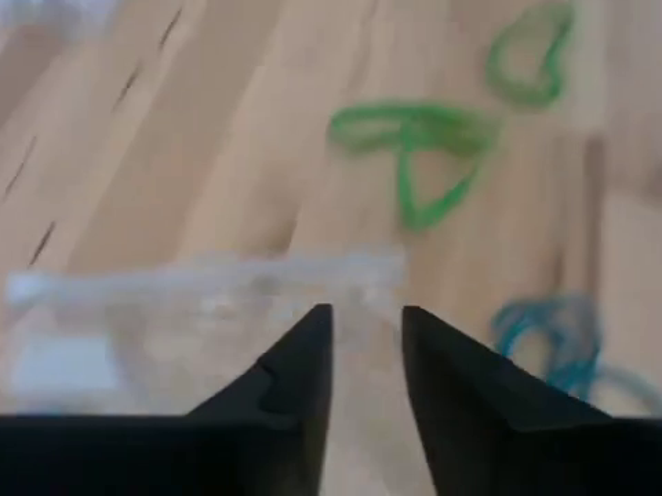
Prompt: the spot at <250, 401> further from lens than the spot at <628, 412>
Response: no

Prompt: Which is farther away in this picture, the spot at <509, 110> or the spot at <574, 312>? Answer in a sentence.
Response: My answer is the spot at <509, 110>.

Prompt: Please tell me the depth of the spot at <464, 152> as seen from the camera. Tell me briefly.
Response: 21.2 cm from the camera.

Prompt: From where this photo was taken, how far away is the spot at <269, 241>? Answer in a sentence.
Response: It's 19.1 cm away.

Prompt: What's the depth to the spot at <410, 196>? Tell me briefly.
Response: About 20.2 cm.

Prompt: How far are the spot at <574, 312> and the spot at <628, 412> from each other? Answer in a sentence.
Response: It's about 4.1 cm.

